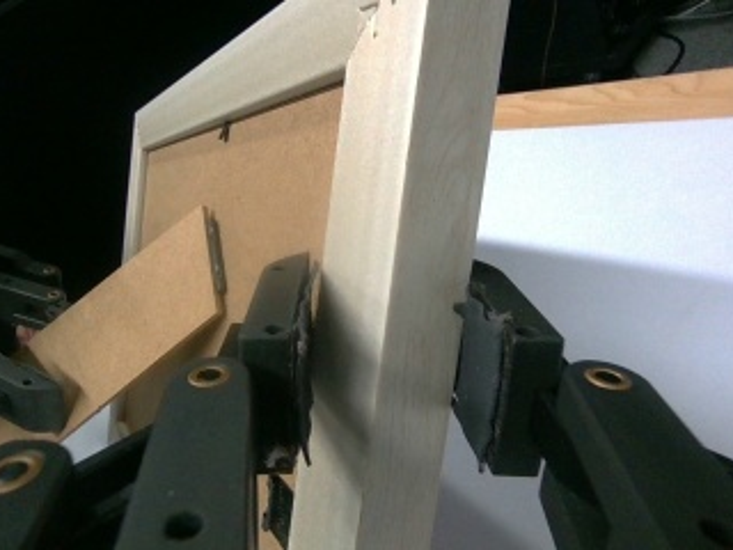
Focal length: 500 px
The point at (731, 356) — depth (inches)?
I'd estimate 7.1 in.
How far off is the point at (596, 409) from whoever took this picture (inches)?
I'd say 2.5 in.
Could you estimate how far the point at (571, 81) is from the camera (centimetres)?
Estimated at 149.8 cm.
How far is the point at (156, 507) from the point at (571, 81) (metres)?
Somewhere around 1.683 m.
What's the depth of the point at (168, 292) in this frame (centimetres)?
About 19.2 cm from the camera.
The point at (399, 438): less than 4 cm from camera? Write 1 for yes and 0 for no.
0
